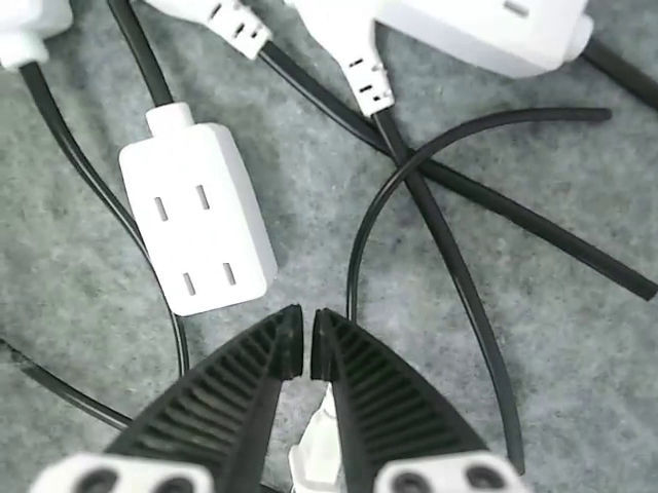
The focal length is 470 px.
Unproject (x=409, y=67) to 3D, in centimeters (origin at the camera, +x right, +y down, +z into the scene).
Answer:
(2.5, -5.1, 13.5)

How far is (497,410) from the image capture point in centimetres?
15.9

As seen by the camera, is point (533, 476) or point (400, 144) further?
point (533, 476)

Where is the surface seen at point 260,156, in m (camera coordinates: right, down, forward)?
(-0.020, -0.026, 0.144)

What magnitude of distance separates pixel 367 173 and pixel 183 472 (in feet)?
0.320

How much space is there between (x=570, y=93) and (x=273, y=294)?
0.107 meters

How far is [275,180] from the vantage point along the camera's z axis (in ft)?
0.477

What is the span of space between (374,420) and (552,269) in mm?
88

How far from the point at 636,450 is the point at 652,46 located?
0.131 meters

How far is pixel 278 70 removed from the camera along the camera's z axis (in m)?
0.132

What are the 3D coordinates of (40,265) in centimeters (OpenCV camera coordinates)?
(-9.5, 0.8, 15.6)

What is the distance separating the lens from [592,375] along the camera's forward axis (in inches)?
6.05

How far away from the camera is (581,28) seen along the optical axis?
11.9cm

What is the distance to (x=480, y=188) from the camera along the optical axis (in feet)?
0.453

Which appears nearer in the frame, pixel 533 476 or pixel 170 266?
pixel 170 266

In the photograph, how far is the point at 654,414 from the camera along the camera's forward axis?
15.6 centimetres

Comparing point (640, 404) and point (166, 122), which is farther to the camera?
point (640, 404)

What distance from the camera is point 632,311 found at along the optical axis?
0.148 meters

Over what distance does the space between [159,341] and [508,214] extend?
12.1 cm

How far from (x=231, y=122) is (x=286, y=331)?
6.7 centimetres

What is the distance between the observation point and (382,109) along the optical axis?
13.3 cm
